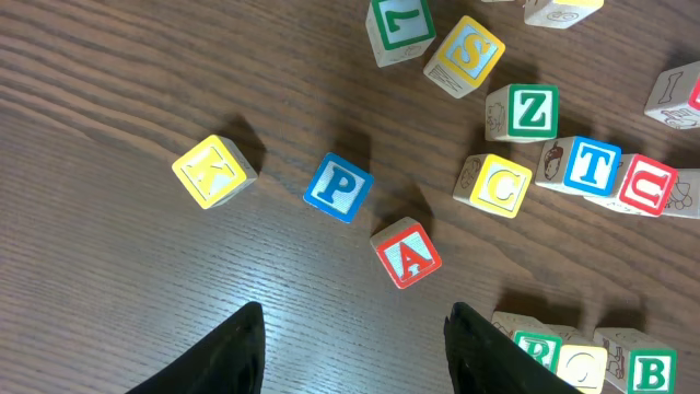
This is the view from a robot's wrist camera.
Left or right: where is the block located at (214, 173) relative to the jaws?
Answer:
left
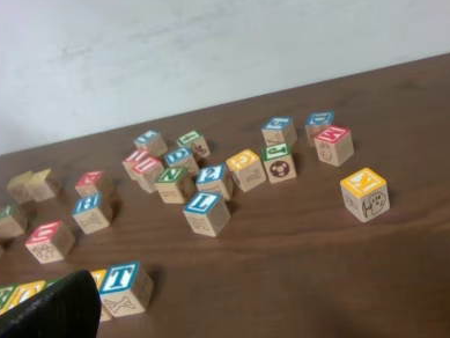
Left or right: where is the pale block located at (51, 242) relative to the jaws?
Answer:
left
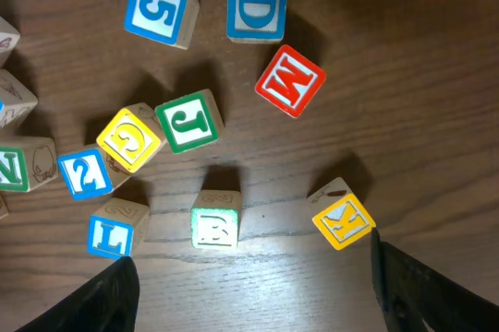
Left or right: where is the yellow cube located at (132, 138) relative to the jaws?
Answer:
left
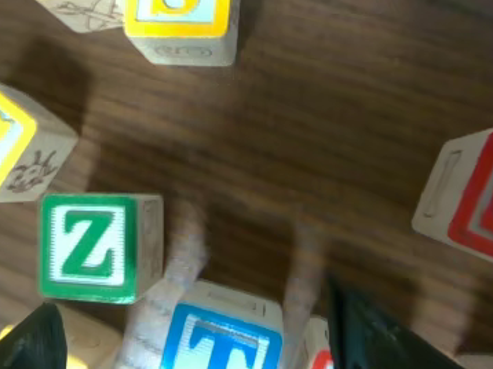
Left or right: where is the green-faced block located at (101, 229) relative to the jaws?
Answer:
left
